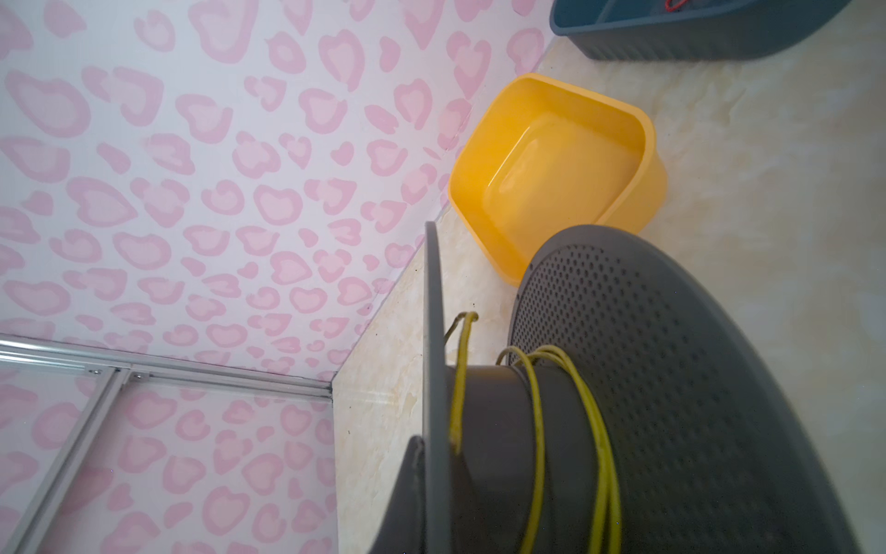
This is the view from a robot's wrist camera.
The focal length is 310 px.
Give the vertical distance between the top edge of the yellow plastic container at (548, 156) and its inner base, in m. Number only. 0.063
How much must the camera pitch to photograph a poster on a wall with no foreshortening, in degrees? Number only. 34
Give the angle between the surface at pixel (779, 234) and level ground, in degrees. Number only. 0
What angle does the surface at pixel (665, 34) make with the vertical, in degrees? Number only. 11
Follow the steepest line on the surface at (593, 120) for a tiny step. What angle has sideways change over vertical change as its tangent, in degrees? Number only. 7
